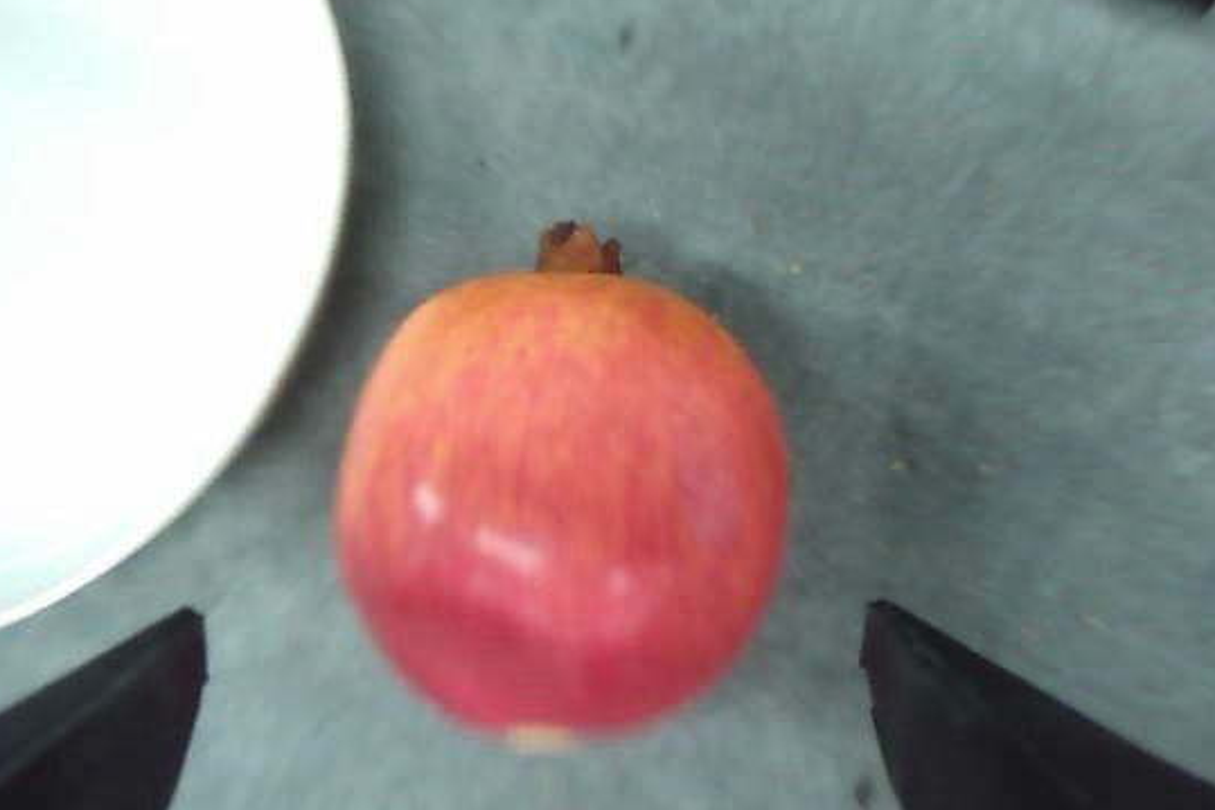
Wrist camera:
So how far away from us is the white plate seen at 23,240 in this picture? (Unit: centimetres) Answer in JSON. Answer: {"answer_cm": 24.8}
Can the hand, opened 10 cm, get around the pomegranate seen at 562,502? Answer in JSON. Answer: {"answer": true}
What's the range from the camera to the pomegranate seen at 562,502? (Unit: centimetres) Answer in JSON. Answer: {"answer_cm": 14.3}
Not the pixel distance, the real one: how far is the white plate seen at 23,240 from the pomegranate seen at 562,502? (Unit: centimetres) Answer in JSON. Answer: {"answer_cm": 17.3}
